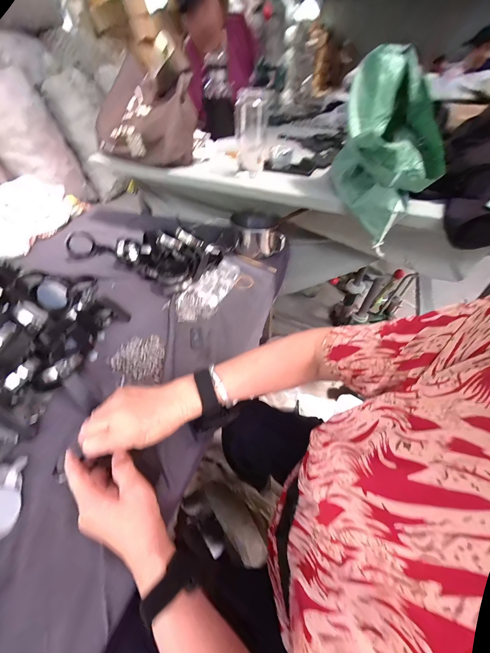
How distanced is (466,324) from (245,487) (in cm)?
58.4

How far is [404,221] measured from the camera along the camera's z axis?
1.620 feet

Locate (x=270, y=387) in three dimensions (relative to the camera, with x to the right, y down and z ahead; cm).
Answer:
(3.6, 8.6, 35.7)

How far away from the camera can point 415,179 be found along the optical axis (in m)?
0.446

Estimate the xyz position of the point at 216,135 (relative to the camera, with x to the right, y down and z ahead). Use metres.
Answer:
(-0.102, -0.687, 0.907)

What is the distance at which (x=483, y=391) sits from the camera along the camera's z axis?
0.167 m

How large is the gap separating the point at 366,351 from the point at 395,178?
357 millimetres

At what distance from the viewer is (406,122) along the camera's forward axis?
0.475 meters

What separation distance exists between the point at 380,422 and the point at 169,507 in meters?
0.277

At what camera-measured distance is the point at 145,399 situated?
0.314 meters

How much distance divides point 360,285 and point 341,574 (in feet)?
3.318

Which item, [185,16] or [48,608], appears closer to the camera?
[48,608]

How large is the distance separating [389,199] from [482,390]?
42.0 centimetres

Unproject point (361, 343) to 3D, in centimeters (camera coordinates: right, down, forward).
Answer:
(13.1, 1.9, 28.4)

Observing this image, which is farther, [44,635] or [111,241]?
[111,241]

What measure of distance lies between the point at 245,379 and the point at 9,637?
34.3 cm

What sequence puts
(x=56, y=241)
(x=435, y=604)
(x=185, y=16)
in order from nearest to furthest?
(x=435, y=604) → (x=56, y=241) → (x=185, y=16)

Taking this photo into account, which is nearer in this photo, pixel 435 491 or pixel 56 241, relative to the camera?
pixel 435 491

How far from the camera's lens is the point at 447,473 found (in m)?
0.157

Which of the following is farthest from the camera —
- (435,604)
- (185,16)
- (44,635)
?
(185,16)

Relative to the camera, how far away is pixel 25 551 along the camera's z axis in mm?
289

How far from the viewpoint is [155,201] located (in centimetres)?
89.5

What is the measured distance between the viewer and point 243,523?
0.561 meters
